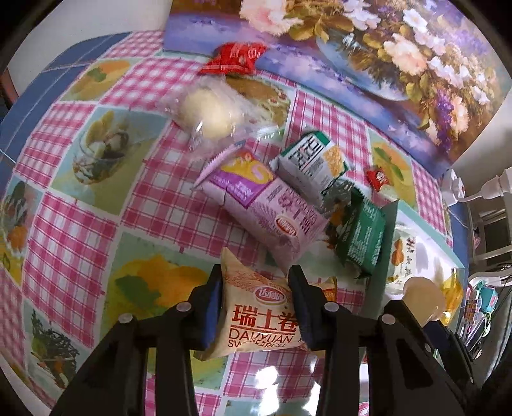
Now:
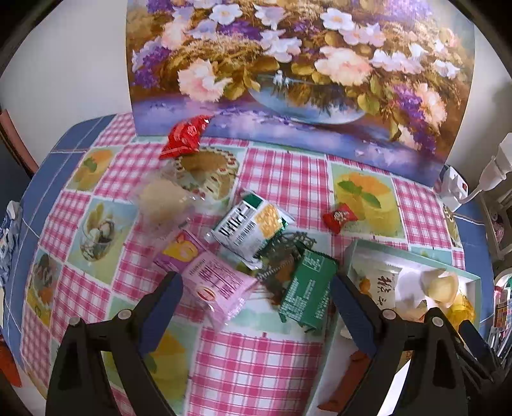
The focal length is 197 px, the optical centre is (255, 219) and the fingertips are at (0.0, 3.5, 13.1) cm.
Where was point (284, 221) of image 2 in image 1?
[346, 166]
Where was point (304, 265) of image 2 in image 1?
[364, 211]
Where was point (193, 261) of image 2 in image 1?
[270, 185]
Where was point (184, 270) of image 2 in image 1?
[260, 194]
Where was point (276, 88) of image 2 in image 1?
[343, 46]
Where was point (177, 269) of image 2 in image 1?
[250, 192]
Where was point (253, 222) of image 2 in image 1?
[322, 158]
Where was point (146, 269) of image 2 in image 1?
[178, 194]
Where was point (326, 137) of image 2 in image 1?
[370, 105]
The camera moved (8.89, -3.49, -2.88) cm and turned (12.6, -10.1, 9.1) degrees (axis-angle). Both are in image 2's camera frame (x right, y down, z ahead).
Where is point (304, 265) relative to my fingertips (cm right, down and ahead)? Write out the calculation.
Same point in image 1: (364, 211)
Lens distortion: too large to triangulate
Depth by eye ≈ 17.8 cm
Right of the camera ≈ 4.6 cm
Down from the camera ≈ 4.3 cm
Offset = (right, down, depth) − fingertips = (4.6, 4.3, 17.8) − (0.0, 3.5, 13.1) = (4.6, 0.8, 4.7) cm
Between the fingers? no
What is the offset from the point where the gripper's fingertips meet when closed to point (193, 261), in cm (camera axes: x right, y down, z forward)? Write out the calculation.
Same point in image 1: (270, 185)
Lens distortion: small
Corrected for the turn = (270, 185) rotated by (-12.6, 10.1, -9.1) degrees = (303, 223)
Disparity in x = 303 − 193 = 110 px
Pixels from centre = 303 − 255 = 48 px
Depth = (focal length × move right − pixels from centre × move ahead) / disparity = (197 × 8.89 − 48 × (-2.88)) / 110 = (1751.33 − (-138.24)) / 110 = 1889.57 / 110 = 17.2 cm
Right of the camera ≈ -5.7 cm
Down from the camera ≈ 3.9 cm
Offset = (right, down, depth) − fingertips = (-5.7, 3.9, 17.2) − (0.0, 3.5, 13.1) = (-5.7, 0.4, 4.1) cm
Between the fingers? no
